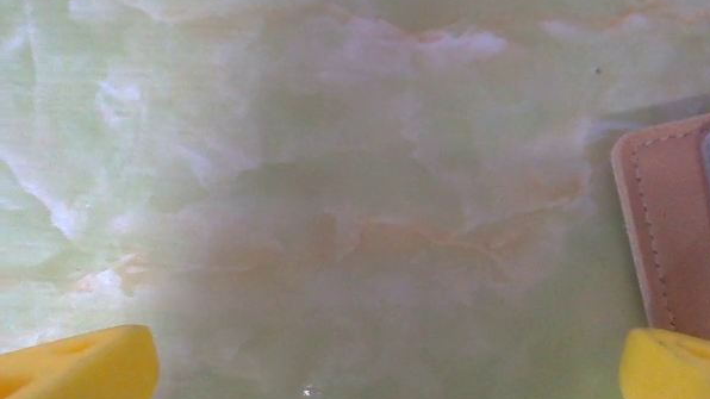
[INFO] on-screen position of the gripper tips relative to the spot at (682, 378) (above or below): above
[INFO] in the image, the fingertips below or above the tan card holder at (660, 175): below
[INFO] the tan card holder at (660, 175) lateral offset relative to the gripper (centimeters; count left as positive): -5.7
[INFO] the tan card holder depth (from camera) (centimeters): 9.7
